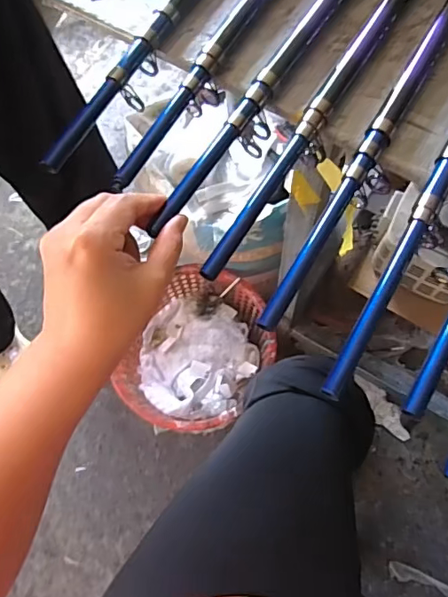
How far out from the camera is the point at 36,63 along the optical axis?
75.3 centimetres

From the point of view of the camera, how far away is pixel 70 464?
1072 mm

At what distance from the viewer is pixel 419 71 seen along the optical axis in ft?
1.22

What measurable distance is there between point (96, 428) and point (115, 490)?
129 mm

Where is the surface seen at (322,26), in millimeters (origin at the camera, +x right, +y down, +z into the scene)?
(82, -225, 405)

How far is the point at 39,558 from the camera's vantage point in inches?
39.89

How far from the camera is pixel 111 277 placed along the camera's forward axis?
0.985 feet

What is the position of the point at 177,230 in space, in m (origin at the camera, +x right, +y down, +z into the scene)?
(-0.030, -0.046, 0.336)

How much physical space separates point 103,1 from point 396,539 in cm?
101.1

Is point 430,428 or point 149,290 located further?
point 430,428

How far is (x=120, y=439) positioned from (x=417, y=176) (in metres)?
0.89

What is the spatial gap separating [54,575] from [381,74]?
1.03m

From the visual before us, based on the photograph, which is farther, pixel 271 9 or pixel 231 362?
pixel 231 362

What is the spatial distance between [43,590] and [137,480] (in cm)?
24.7

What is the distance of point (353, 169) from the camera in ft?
1.12

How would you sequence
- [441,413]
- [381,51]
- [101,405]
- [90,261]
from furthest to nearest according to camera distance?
[101,405] → [441,413] → [381,51] → [90,261]

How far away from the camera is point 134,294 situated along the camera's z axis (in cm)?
31.1

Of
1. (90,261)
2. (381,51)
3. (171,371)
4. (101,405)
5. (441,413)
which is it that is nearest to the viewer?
(90,261)

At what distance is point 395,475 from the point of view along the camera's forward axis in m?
1.03

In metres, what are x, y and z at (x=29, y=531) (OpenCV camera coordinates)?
(-0.125, 0.150, 0.346)

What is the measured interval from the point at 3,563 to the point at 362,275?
85.2cm

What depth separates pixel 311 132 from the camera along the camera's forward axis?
356 millimetres

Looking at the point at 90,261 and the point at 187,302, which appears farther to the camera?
the point at 187,302
